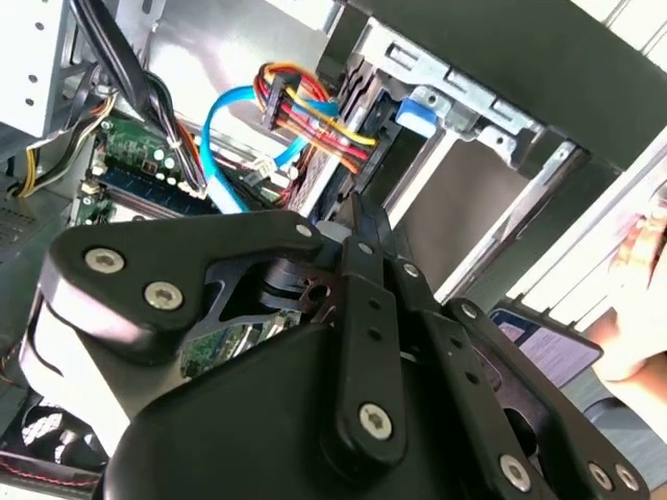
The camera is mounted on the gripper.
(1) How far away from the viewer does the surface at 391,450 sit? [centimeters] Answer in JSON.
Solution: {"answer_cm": 6.1}
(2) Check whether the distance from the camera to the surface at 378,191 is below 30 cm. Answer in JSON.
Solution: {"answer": true}
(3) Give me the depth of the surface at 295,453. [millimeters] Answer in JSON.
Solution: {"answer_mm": 62}
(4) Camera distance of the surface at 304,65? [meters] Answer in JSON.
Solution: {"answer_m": 0.305}
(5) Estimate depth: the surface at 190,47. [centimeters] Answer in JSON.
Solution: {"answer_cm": 29.8}
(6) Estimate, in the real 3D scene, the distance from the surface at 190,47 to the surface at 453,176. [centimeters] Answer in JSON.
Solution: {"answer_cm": 21.2}
